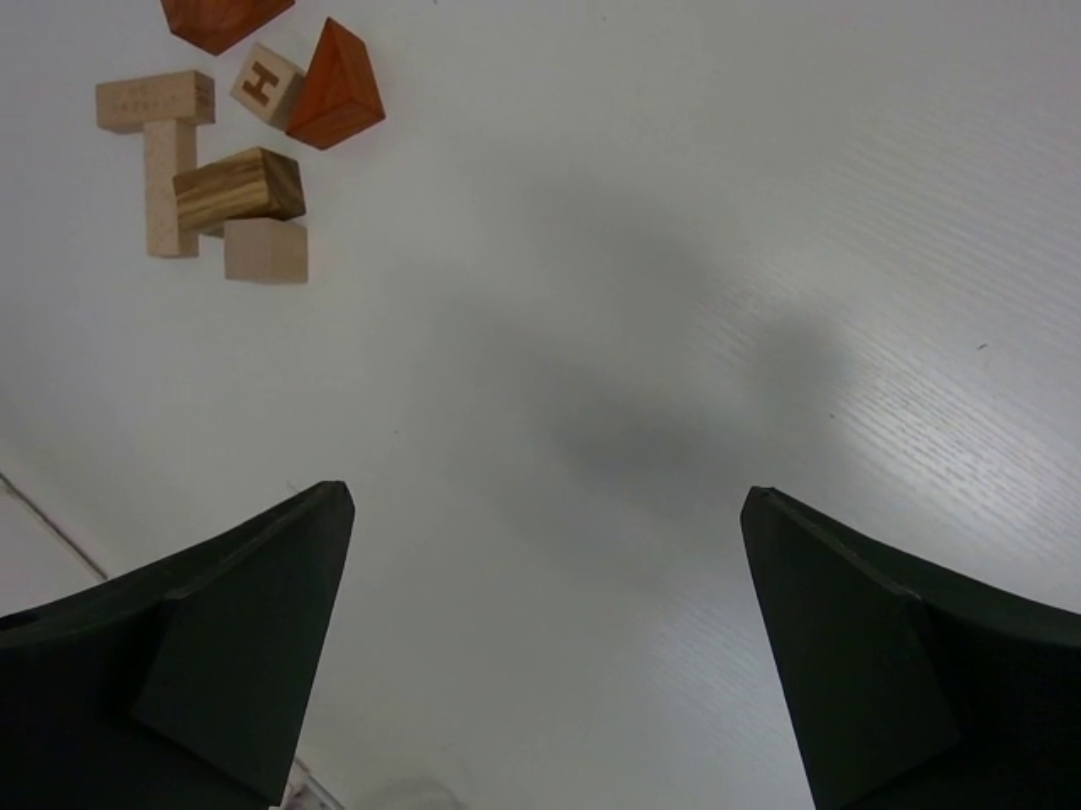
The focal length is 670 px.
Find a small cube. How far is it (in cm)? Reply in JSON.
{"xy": [264, 248], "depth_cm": 33.4}
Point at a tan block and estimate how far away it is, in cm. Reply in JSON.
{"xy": [174, 97], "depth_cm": 36.3}
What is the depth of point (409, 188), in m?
0.336
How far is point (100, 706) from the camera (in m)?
0.069
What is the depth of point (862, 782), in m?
0.093
